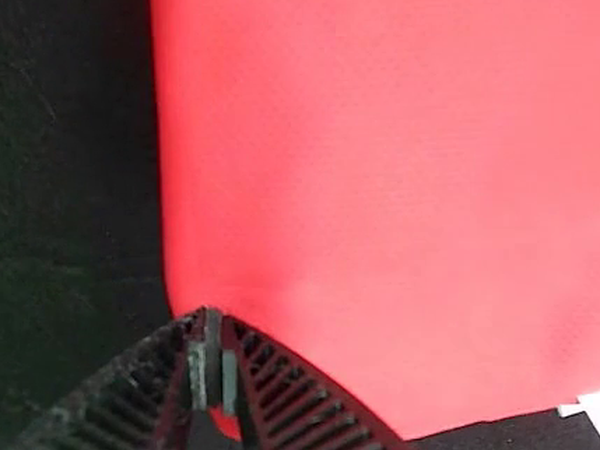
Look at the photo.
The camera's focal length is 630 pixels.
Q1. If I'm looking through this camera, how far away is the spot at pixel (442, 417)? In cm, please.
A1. 20.1 cm

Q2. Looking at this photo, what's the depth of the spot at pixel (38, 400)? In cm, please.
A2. 20.7 cm

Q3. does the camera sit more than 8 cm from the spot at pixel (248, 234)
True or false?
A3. true

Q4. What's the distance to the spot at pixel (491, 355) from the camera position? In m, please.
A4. 0.199 m

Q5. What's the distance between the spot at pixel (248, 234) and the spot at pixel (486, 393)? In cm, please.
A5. 9.2 cm

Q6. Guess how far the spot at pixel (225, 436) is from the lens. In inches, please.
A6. 8.5 in

